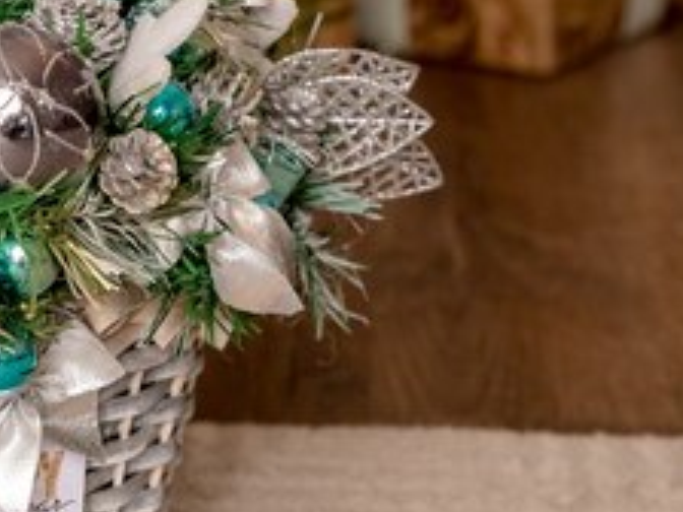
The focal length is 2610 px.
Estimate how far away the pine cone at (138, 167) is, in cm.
120.7
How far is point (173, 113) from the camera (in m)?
1.234
